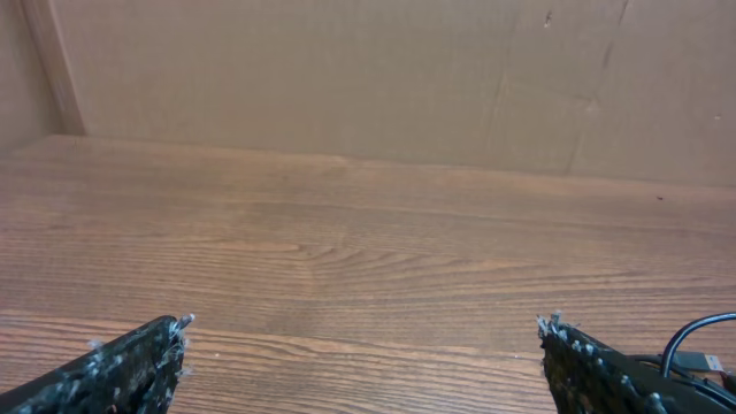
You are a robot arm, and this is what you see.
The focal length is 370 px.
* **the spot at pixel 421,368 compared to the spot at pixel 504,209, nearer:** The spot at pixel 421,368
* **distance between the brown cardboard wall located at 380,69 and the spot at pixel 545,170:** 32 centimetres
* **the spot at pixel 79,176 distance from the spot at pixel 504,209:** 58 centimetres
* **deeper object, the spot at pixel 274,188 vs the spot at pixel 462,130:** The spot at pixel 462,130
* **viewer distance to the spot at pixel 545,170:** 62 centimetres
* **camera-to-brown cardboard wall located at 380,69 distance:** 56 centimetres
